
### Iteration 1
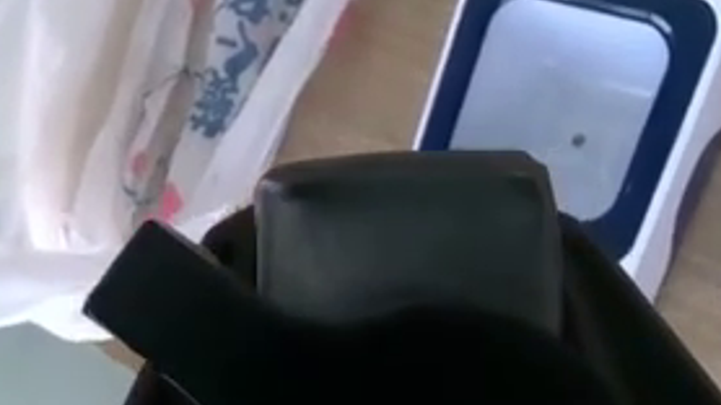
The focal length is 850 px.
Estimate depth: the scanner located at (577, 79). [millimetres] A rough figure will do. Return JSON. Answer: {"value_mm": 294}
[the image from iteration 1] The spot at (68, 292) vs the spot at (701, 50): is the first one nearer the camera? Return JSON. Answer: {"value": false}

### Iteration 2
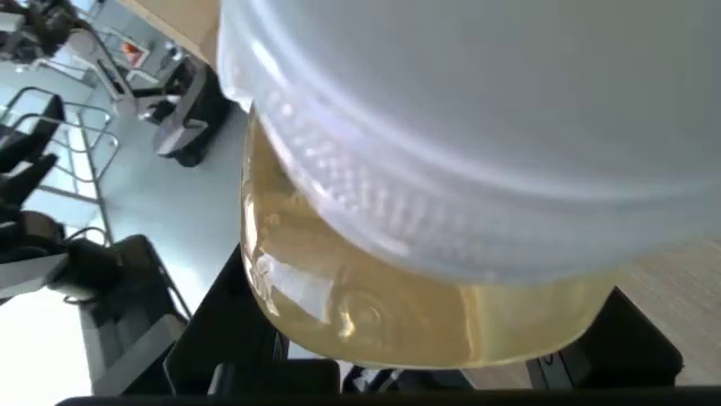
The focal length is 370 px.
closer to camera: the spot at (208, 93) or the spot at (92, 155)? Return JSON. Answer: {"value": "spot at (208, 93)"}

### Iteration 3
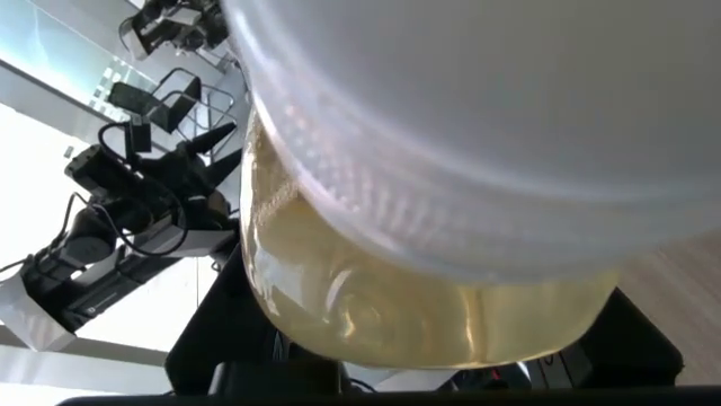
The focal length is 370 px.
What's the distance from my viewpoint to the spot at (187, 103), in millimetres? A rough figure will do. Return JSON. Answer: {"value_mm": 3249}
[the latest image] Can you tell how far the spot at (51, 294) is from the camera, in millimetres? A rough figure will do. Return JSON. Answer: {"value_mm": 544}
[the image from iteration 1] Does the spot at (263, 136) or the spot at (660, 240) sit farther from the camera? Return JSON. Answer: {"value": "spot at (263, 136)"}
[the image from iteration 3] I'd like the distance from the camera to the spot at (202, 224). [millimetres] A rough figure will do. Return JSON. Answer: {"value_mm": 563}
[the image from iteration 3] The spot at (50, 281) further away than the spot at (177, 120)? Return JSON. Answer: {"value": false}
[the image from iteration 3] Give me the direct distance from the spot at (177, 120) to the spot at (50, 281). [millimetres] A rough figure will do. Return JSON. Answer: {"value_mm": 2985}
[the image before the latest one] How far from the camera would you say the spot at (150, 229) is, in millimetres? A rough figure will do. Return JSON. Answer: {"value_mm": 2193}
